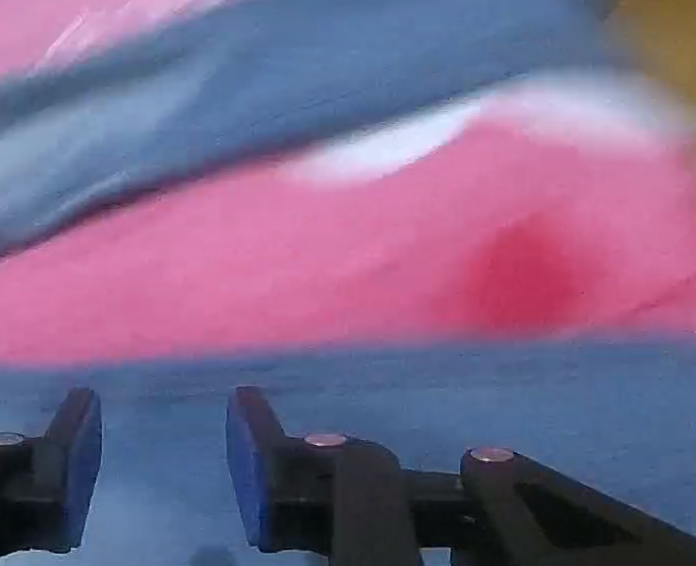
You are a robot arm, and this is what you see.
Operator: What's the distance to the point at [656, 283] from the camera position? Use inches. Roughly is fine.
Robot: ~8 inches
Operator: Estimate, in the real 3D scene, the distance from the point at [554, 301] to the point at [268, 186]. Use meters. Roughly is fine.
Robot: ~0.12 meters
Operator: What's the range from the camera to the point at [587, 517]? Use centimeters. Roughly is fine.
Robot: ~9 centimeters
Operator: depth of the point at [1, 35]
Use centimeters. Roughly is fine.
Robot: ~53 centimeters
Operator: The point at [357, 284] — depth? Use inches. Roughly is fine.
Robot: ~10 inches
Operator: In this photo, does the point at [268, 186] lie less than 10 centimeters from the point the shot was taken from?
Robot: nope
